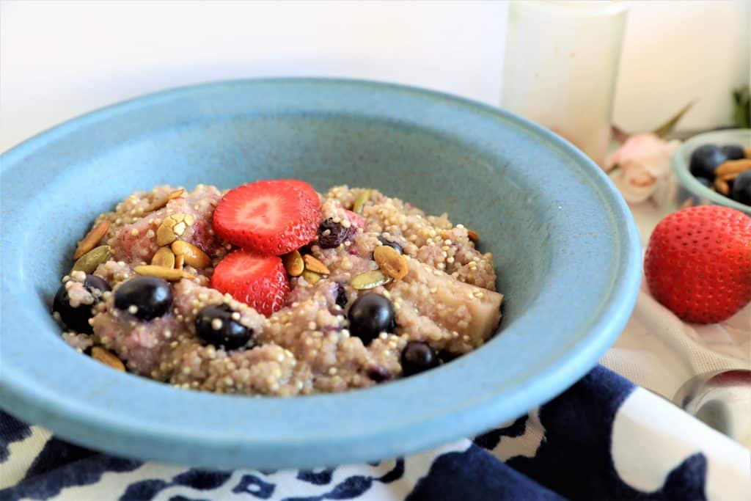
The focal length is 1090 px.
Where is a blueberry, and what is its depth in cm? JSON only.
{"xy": [144, 298], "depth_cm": 26.0}
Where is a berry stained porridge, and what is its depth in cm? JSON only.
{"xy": [278, 288], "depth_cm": 27.8}
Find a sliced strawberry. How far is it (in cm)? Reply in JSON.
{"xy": [269, 216], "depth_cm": 28.9}
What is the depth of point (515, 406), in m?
0.23
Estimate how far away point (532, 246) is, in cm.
29.1
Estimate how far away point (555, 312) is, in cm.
25.3
